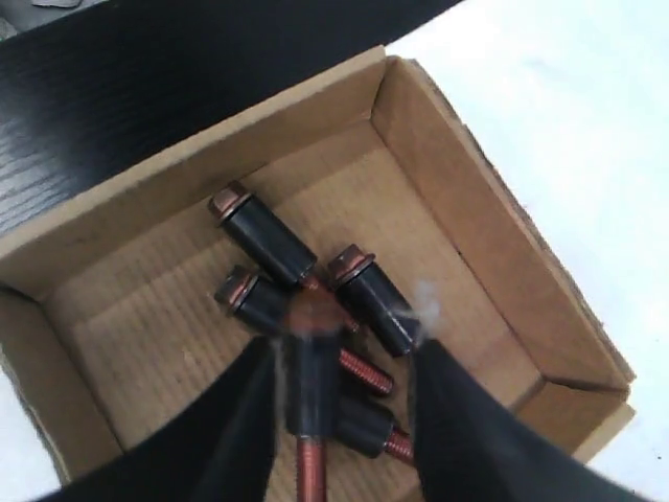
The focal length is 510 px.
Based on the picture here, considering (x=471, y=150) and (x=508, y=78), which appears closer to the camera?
(x=471, y=150)

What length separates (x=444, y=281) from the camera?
0.21m

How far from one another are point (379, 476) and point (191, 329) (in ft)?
0.29

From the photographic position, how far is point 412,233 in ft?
0.71

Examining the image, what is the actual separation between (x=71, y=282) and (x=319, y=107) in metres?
0.11

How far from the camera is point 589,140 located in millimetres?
247

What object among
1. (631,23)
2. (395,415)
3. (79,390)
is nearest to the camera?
(79,390)

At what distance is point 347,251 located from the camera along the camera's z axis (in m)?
0.20

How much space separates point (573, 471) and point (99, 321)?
0.16 m

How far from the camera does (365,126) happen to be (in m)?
0.22

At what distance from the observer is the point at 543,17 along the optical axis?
25.7 centimetres

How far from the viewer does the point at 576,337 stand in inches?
7.31

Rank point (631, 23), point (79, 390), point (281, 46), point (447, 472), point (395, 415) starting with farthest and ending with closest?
point (631, 23) → point (281, 46) → point (395, 415) → point (79, 390) → point (447, 472)

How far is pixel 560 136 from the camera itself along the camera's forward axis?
0.801ft

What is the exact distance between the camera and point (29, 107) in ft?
0.65

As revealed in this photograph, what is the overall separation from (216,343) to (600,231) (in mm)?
176

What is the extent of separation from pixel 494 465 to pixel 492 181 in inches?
4.90

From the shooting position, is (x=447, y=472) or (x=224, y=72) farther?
(x=224, y=72)

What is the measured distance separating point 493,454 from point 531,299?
0.415 ft

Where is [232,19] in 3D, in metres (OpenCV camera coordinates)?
(-0.044, -0.090, 0.224)

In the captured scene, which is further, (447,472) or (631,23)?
(631,23)

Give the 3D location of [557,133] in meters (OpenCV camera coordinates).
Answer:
(0.104, -0.045, 0.244)

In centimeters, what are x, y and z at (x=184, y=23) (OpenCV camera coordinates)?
(-6.3, -8.6, 21.9)
